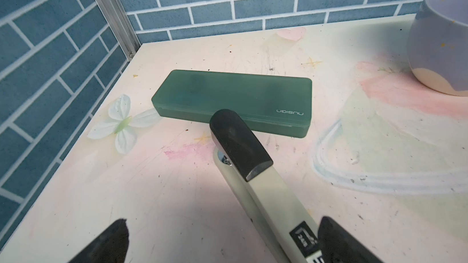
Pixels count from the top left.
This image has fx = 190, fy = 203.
The left/right displacement of the green case near (269, 100) relative to the tool tip is 2.3in right.
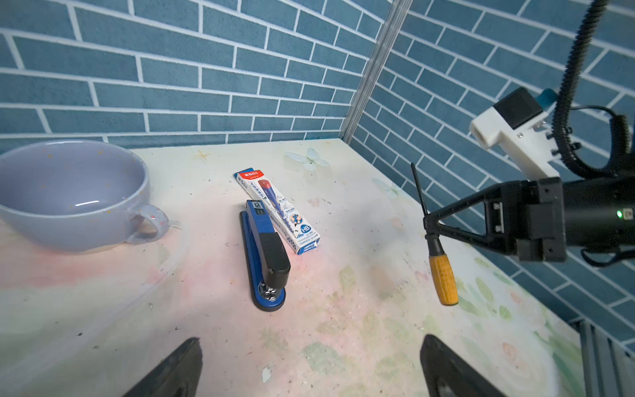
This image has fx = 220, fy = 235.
The left/right displacement of the cup near (73, 186) relative to the tool tip is 10.7in left.
